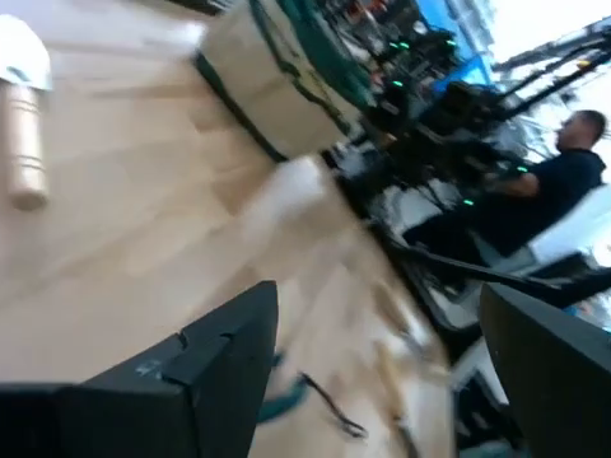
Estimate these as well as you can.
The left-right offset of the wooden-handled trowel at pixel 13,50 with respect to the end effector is 23.1 cm left.
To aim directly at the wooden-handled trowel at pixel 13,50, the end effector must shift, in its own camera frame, up.
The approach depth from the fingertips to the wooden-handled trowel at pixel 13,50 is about 20.3 cm.
